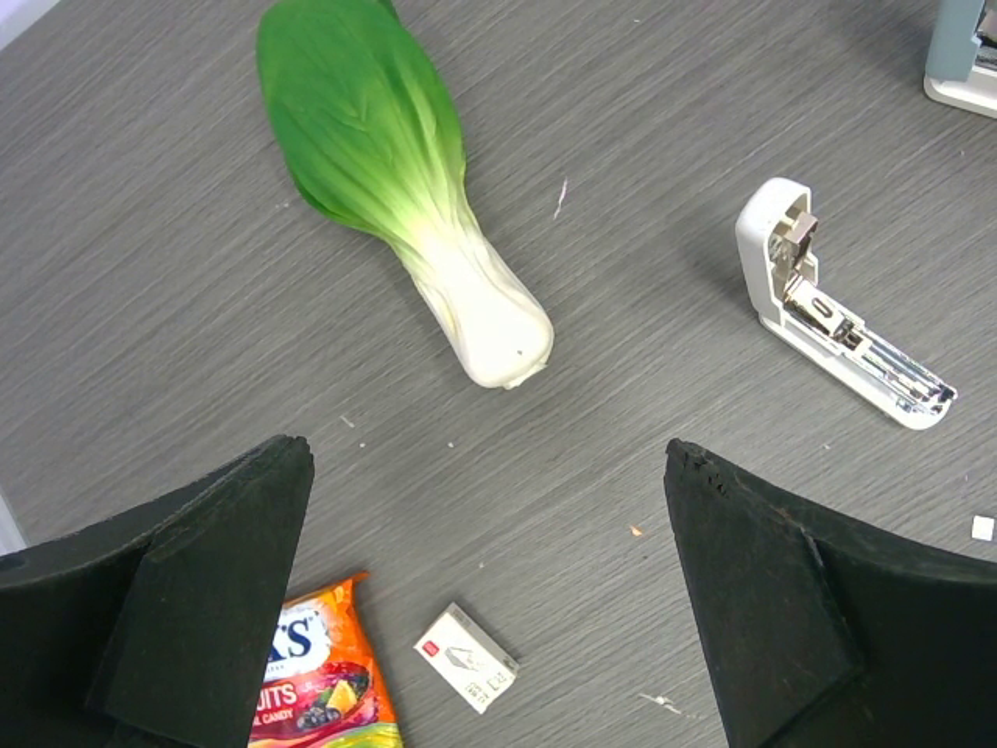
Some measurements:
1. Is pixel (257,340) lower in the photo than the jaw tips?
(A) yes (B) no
B
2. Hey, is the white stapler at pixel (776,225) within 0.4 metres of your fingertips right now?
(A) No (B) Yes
B
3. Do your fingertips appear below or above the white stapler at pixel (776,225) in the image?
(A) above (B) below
B
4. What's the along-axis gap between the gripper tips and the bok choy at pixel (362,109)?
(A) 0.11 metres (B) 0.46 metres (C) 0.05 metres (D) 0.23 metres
D
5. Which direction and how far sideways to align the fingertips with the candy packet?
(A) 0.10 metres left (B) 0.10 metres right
A
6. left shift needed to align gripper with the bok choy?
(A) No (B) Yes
B
